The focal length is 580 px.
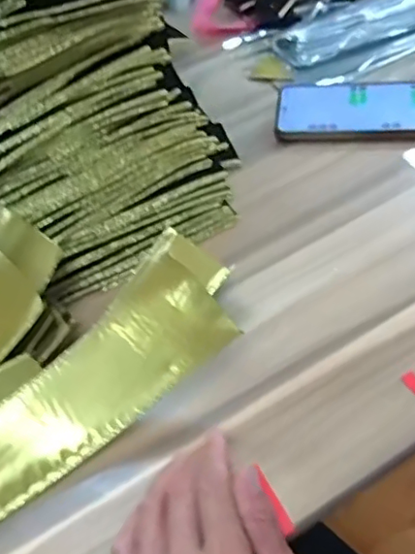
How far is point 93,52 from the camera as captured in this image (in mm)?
445

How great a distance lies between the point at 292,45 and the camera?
24.89 inches

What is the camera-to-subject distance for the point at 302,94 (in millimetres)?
562

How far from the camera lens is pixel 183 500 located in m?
0.297

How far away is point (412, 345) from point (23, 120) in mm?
323

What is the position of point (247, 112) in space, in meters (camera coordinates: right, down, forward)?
(0.041, -0.165, 0.587)

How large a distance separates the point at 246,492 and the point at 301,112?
0.374 metres

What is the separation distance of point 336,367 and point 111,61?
0.285 metres

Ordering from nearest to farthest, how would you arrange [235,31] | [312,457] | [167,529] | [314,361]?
[167,529], [312,457], [314,361], [235,31]

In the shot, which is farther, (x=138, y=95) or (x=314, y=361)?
(x=138, y=95)

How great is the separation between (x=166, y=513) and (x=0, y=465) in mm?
123

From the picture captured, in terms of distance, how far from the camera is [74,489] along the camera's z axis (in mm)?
366

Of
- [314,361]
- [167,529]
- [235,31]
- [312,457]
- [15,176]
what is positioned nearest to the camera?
[167,529]

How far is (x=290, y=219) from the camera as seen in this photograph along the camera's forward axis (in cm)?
49.1

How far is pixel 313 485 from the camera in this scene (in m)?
0.340

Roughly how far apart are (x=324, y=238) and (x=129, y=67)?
0.669 ft

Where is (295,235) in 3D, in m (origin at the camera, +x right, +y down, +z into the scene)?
(0.073, -0.034, 0.476)

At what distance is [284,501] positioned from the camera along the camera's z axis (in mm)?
333

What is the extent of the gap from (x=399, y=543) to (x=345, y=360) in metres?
0.813

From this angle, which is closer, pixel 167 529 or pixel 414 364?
pixel 167 529

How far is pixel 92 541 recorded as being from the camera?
0.343 m

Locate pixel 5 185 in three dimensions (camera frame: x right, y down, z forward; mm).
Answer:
(-152, -68, 444)

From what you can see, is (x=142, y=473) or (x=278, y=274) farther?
(x=278, y=274)
